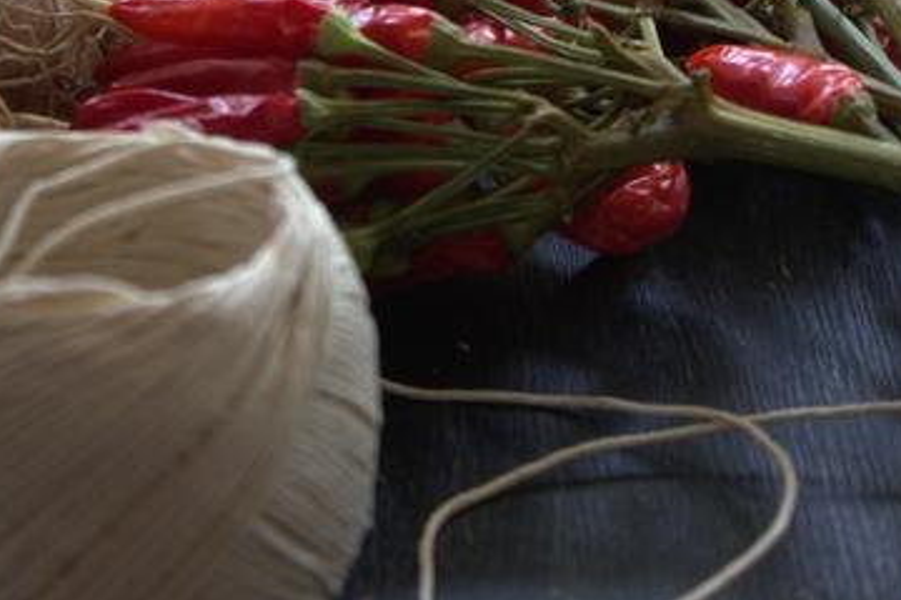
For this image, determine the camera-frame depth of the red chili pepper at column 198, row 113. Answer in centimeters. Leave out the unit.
43.7
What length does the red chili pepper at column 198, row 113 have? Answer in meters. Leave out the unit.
0.029
